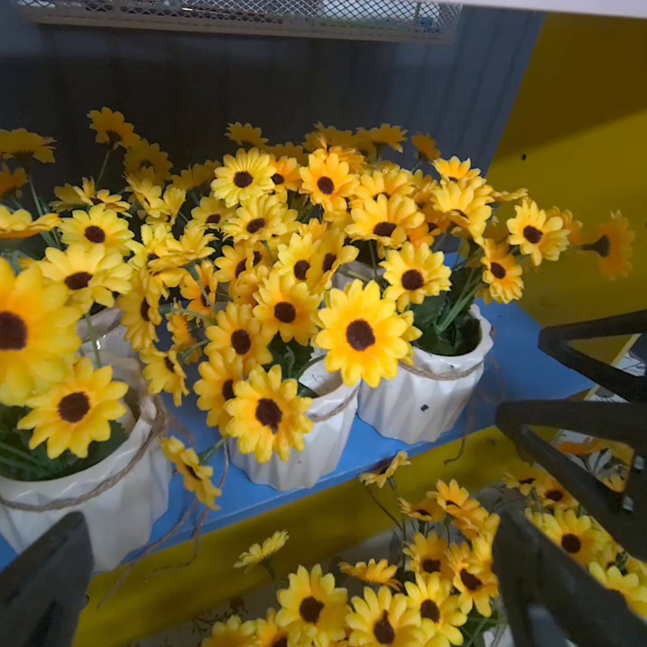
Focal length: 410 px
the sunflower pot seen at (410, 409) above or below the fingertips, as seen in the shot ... Above
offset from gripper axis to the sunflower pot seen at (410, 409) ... Right by 8.2 cm, then down by 10.2 cm
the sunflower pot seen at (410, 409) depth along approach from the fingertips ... 15.6 cm
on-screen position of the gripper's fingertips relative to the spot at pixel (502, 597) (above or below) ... Above
